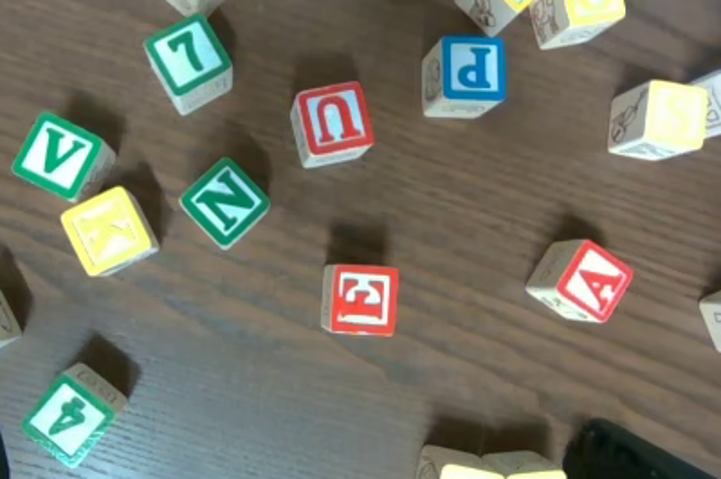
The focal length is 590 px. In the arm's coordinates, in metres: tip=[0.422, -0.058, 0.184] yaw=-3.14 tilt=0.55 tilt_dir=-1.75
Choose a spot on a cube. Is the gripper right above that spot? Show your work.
Cube: pixel (82, 406)
Spot straight below the gripper: (237, 347)
Gap right in the picture ≈ -0.066 m
Gap up in the picture ≈ -0.023 m
Picture right, in the arm's axes = (cos(yaw), sin(yaw)) = (cos(-3.14), sin(-3.14)) = (-1.000, -0.002)
Picture up, in the arm's axes = (-sin(yaw), cos(yaw)) = (0.002, -1.000)
Move = gap right × picture right + gap up × picture up = -0.066 × (-1.000, -0.002) + (-0.023) × (0.002, -1.000) = (0.066, 0.023) m
New position = tip + move = (0.422, -0.058) + (0.066, 0.023) = (0.488, -0.035) m
Distance to move = √(0.066² + 0.023²) = 0.070 m
Lined up (within 0.02 m)? 0.070 ≥ 0.02, so no
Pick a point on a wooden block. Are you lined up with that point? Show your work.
Wooden block: pixel (190, 58)
Spot straight below the gripper: (237, 347)
Gap right in the picture ≈ -0.025 m
Gap up in the picture ≈ 0.129 m
Picture right, in the arm's axes = (cos(yaw), sin(yaw)) = (cos(-3.14), sin(-3.14)) = (-1.000, -0.002)
Picture up, in the arm's axes = (-sin(yaw), cos(yaw)) = (0.002, -1.000)
Move = gap right × picture right + gap up × picture up = -0.025 × (-1.000, -0.002) + 0.129 × (0.002, -1.000) = (0.025, -0.129) m
New position = tip + move = (0.422, -0.058) + (0.025, -0.129) = (0.447, -0.187) m
Distance to move = √(0.025² + (-0.129)²) = 0.131 m
Lined up (within 0.02 m)? 0.131 ≥ 0.02, so no
